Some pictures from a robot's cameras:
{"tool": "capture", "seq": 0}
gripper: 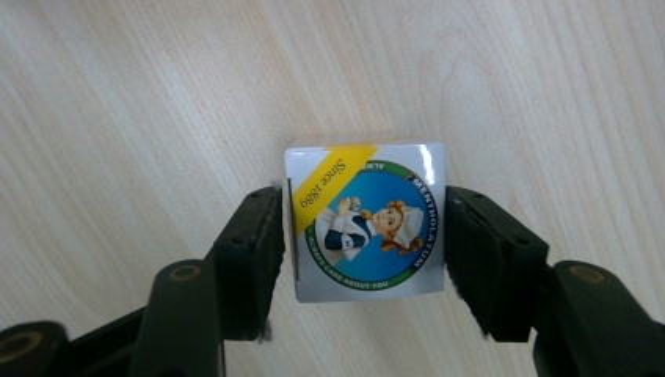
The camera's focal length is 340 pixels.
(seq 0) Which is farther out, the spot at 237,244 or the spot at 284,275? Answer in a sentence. Comparing the spot at 284,275 and the spot at 237,244, the more distant object is the spot at 284,275.
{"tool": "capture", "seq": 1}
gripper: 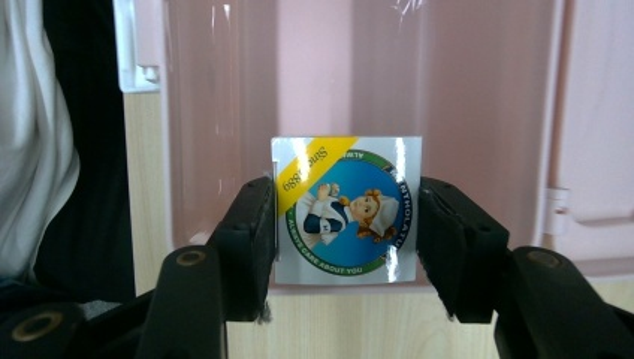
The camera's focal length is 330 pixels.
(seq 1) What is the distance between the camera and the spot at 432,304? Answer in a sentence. Seen from the camera, the spot at 432,304 lies at a depth of 278 millimetres.
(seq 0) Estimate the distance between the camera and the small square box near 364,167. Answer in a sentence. The distance from the camera to the small square box near 364,167 is 87 millimetres.
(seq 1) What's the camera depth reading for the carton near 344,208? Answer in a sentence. The estimated depth of the carton near 344,208 from the camera is 96 millimetres.
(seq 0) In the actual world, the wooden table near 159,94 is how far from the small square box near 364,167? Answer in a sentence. Measured in 3D, the distance from the wooden table near 159,94 to the small square box near 364,167 is 108 millimetres.
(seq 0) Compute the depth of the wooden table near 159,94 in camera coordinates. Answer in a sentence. In camera coordinates, the wooden table near 159,94 has a depth of 147 millimetres.
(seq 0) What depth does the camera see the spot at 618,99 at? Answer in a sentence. Measured from the camera, the spot at 618,99 is 155 millimetres away.
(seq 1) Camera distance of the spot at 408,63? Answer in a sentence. Looking through the camera, the spot at 408,63 is about 244 millimetres away.
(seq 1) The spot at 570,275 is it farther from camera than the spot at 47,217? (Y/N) N
